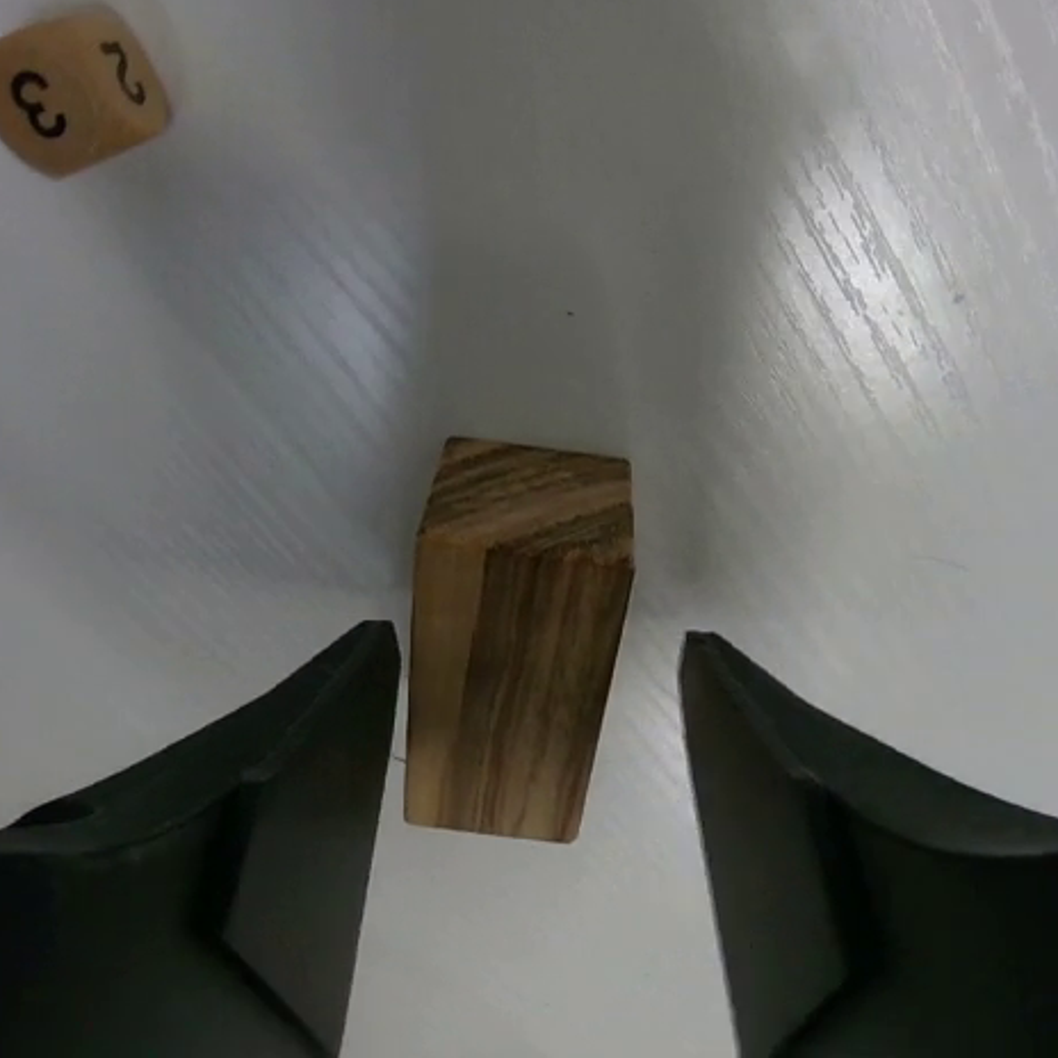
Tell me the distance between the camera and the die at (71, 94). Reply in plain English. I'd estimate 103 millimetres.
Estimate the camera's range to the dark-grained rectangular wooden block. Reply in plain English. Roughly 118 millimetres from the viewpoint.
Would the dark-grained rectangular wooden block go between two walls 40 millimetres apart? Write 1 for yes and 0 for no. 1
